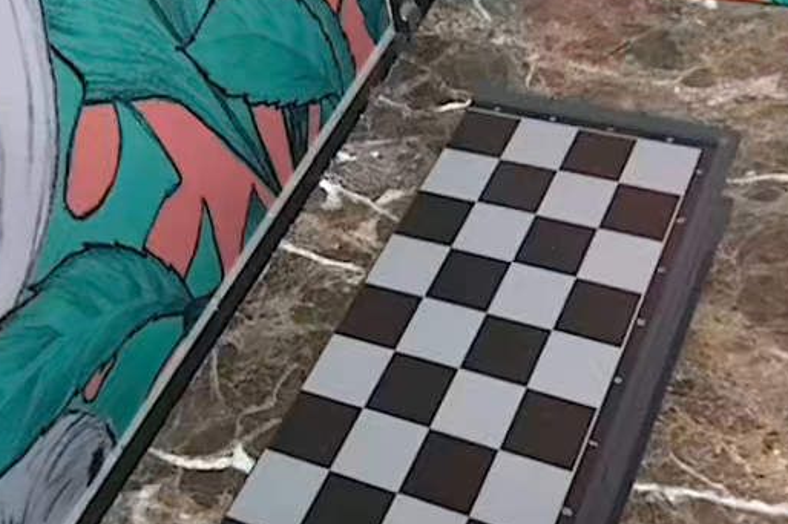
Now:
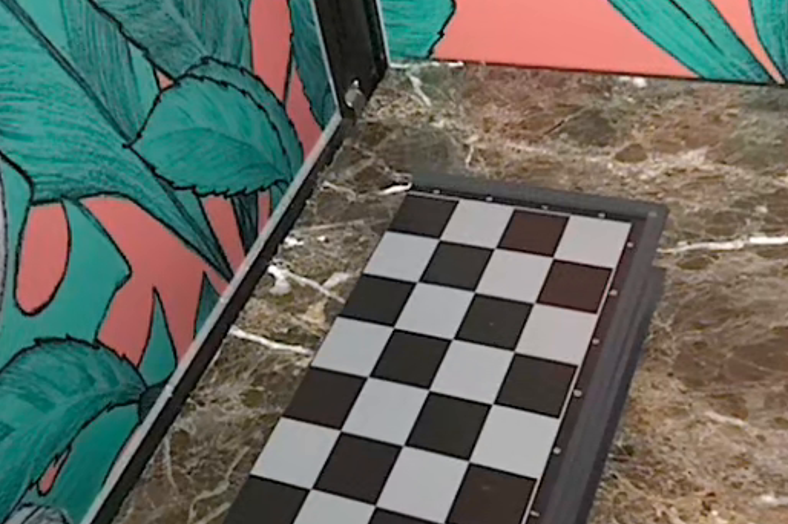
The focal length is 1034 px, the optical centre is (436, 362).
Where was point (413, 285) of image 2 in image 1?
[471, 205]
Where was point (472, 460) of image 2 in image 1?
[530, 386]
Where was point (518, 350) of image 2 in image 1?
[580, 275]
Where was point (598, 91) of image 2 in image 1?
[666, 12]
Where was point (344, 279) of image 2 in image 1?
[398, 197]
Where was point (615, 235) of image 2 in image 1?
[684, 161]
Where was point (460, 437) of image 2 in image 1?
[517, 362]
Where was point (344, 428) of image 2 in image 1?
[398, 347]
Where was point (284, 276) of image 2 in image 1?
[336, 191]
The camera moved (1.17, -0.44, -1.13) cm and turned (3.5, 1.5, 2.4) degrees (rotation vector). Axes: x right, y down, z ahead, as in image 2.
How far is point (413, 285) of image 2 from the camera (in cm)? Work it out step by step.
Match in image 1: (471, 205)
Lens distortion: small, but non-square pixels can throw off triangulation
Estimated depth ≈ 45.9 cm
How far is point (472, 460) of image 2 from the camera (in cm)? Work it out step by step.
Match in image 1: (530, 386)
Lens distortion: small
Without the rotation = (530, 386) rotated by (-3.5, -1.5, -2.4) degrees = (505, 446)
Shift in x = 505 - 472 = 33 px
Pixels from centre = 505 - 436 = 69 px
Depth = (focal length * move right - pixels from centre * move ahead) / shift = (1034 * 1.17 - 69 * (-1.13)) / 33 = (1209.78 - (-77.97)) / 33 = 1287.75 / 33 = 39.0 cm
